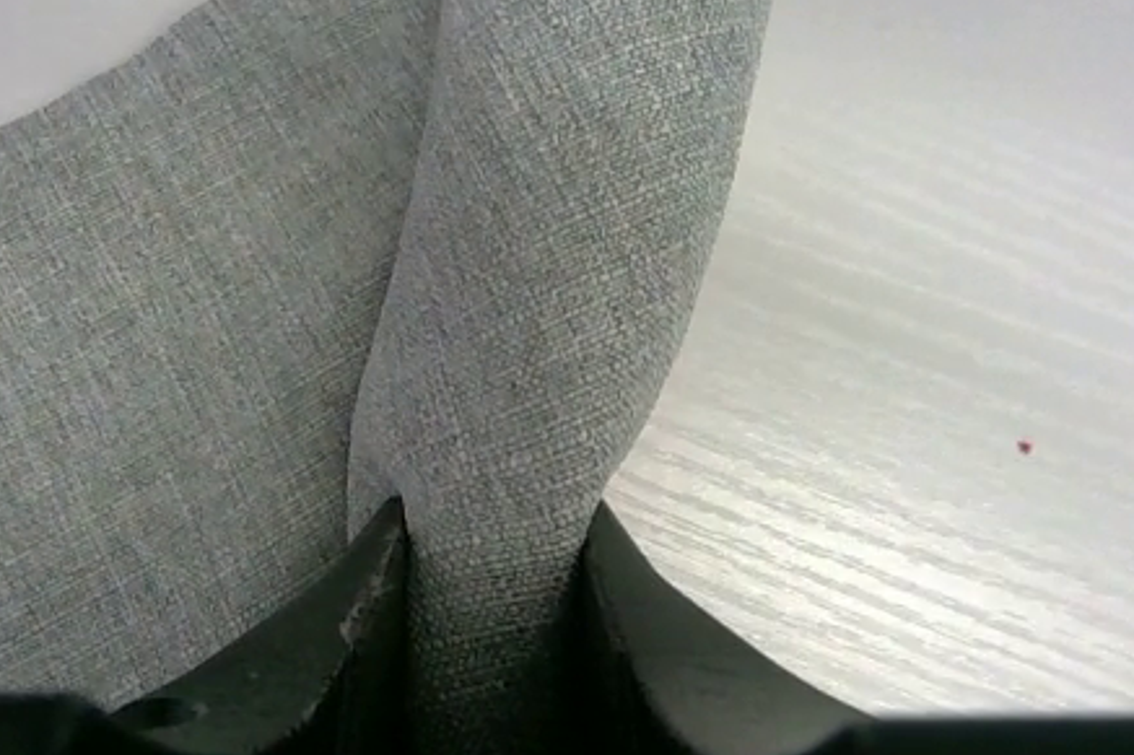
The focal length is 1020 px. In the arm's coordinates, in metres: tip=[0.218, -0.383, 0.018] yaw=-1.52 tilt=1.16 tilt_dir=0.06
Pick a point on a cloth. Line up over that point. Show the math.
Cloth: pixel (45, 416)
Where the gripper would land: (488, 520)
Offset right in the image ≈ -0.070 m
Offset up in the image ≈ 0.018 m
Image right, in the arm's axes = (cos(yaw), sin(yaw)) = (cos(-1.52), sin(-1.52)) = (0.051, -0.999)
Image up, in the arm's axes = (-sin(yaw), cos(yaw)) = (0.999, 0.051)
Move = offset right * image right + offset up * image up = -0.070 * (0.051, -0.999) + 0.018 * (0.999, 0.051) = (0.014, 0.071) m
Target = tip + move = (0.218, -0.383) + (0.014, 0.071) = (0.232, -0.312) m
Distance to move = sqrt(0.014^2 + 0.071^2) = 0.072 m
Lined up to begin with (within 0.02 m)? 0.072 >= 0.02, so no
